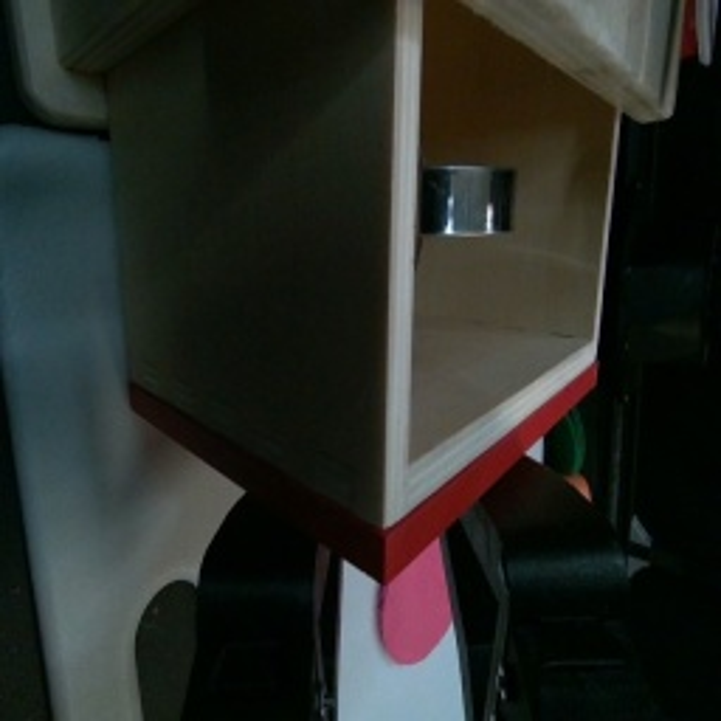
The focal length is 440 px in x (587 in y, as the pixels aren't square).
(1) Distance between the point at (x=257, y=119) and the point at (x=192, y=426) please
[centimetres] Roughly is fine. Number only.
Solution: 5
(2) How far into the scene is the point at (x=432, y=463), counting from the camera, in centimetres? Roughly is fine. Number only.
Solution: 7
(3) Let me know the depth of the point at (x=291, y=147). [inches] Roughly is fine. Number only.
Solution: 3
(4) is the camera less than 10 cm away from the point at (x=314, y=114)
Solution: Yes.
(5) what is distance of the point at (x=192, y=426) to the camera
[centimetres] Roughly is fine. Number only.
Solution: 9
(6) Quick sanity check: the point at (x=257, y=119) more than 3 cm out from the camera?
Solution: Yes.
